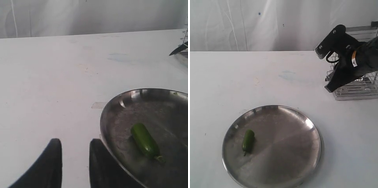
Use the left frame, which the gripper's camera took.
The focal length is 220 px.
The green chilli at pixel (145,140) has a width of 2.6 cm.
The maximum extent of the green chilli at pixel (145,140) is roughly 6.2 cm.
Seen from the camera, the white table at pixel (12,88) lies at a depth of 44.9 cm.
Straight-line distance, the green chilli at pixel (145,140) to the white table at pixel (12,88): 27.6 cm.
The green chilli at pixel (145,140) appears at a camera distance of 31.5 cm.
